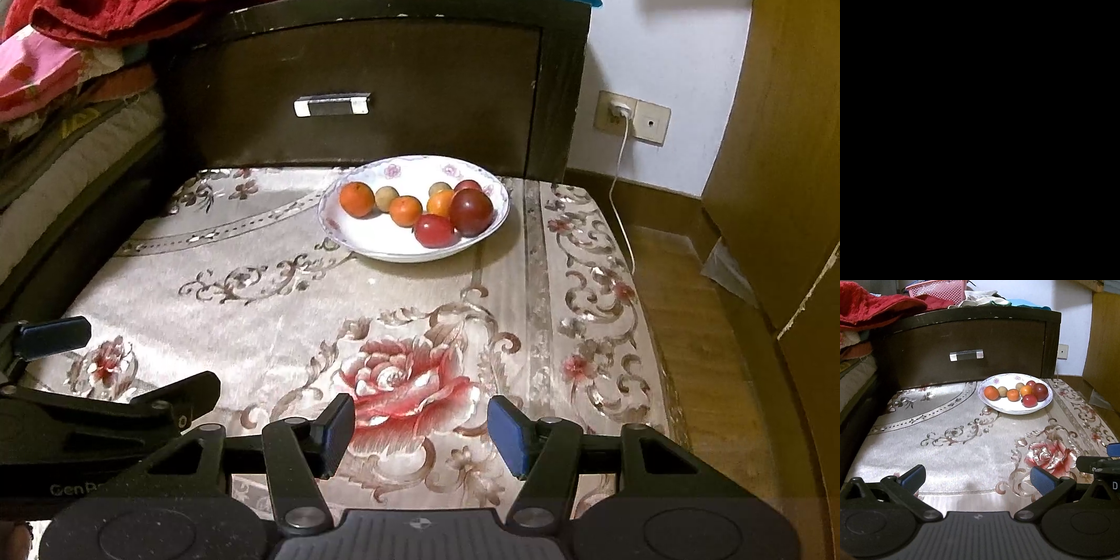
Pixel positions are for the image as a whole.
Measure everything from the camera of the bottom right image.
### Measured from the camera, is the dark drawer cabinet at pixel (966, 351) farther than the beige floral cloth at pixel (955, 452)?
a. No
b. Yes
b.

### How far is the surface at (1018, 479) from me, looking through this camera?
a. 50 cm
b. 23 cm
b.

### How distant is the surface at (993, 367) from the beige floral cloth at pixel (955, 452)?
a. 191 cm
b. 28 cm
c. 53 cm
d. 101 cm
b.

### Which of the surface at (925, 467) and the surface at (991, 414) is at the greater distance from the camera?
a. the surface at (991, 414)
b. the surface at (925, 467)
a.

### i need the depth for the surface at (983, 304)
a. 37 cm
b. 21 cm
a.

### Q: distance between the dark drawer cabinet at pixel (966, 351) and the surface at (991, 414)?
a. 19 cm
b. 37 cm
a.

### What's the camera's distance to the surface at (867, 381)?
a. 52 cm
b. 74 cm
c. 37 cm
c.

